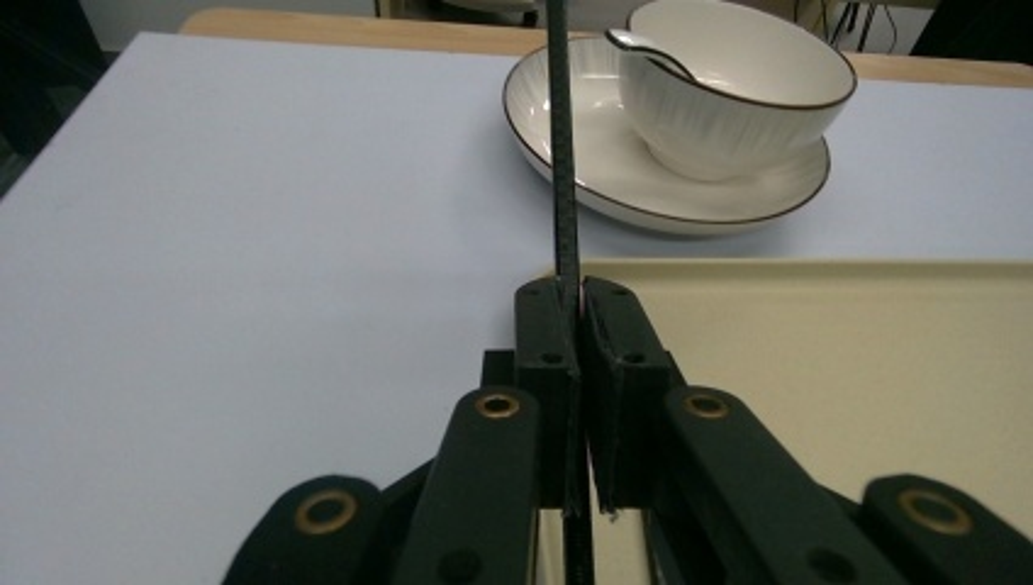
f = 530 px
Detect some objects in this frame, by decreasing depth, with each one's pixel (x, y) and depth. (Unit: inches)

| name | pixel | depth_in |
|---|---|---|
| white bowl | [763, 88] | 11.8 |
| white plate | [620, 179] | 11.3 |
| beige tray | [863, 371] | 9.0 |
| silver spoon | [624, 40] | 8.7 |

